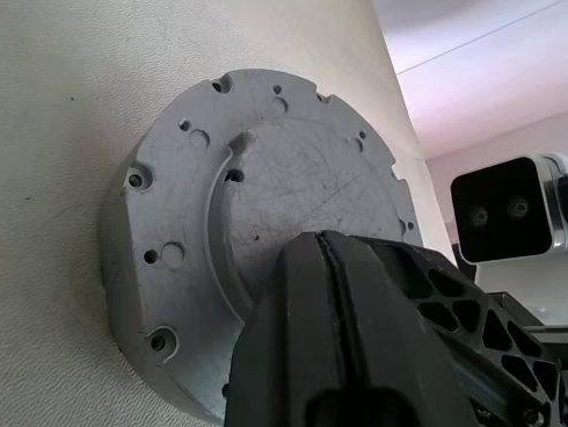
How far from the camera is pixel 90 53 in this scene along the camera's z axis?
13.2 centimetres

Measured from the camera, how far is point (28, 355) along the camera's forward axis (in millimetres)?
96

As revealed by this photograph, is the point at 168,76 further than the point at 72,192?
Yes

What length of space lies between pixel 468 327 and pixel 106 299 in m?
0.086

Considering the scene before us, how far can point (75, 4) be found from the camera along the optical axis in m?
0.133

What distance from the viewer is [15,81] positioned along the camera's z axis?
0.357ft

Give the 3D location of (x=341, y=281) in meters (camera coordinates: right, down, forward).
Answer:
(0.009, 0.011, 0.075)

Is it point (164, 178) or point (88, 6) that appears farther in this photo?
point (88, 6)

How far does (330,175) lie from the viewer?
0.126 meters

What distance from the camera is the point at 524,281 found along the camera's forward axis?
179mm

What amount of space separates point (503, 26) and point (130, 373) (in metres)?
0.819

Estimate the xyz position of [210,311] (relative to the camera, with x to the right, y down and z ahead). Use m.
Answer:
(-0.015, 0.021, 0.097)

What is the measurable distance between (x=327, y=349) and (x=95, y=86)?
10.7 cm

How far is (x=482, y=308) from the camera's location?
0.344 feet

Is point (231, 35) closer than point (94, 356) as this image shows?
No

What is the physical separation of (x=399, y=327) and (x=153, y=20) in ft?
0.474

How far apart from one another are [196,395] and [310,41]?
0.267 metres

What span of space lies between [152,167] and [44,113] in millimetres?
40

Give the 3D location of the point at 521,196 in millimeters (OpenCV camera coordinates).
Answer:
(90, -6, 176)

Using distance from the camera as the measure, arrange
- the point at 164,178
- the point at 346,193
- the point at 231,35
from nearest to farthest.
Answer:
the point at 164,178 → the point at 346,193 → the point at 231,35

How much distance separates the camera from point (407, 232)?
14.3 centimetres

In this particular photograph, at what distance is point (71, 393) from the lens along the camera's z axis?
10.1 centimetres

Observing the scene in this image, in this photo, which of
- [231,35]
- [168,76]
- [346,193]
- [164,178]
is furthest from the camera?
[231,35]
